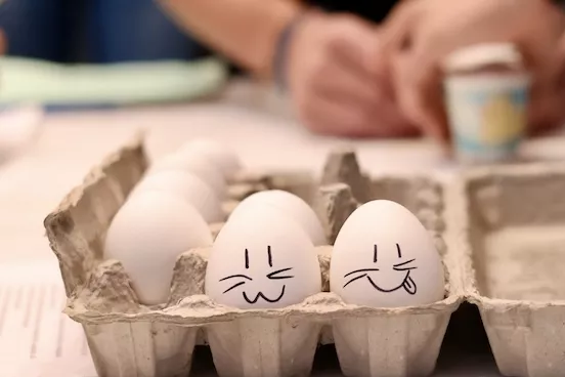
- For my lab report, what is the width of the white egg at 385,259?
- approx. 1.6 in
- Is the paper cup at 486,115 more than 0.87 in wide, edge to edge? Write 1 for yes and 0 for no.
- 1
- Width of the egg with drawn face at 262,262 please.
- approx. 1.7 in
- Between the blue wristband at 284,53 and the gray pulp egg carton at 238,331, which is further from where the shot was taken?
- the blue wristband
